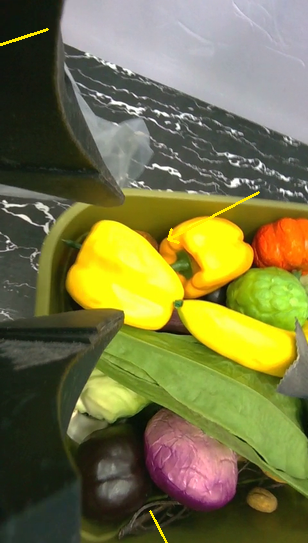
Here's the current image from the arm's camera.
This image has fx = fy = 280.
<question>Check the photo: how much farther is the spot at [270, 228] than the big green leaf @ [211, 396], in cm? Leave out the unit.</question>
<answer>9.6</answer>
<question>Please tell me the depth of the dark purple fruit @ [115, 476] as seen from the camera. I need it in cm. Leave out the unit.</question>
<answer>20.2</answer>
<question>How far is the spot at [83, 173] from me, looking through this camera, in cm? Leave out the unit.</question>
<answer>9.4</answer>
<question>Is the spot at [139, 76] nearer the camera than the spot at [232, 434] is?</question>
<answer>no</answer>
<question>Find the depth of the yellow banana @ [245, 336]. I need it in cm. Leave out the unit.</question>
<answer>20.1</answer>
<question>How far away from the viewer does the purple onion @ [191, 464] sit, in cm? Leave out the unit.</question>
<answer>19.0</answer>
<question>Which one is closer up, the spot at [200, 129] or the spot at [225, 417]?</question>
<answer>spot at [225, 417]</answer>
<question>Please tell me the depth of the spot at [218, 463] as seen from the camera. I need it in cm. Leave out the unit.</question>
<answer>19.4</answer>
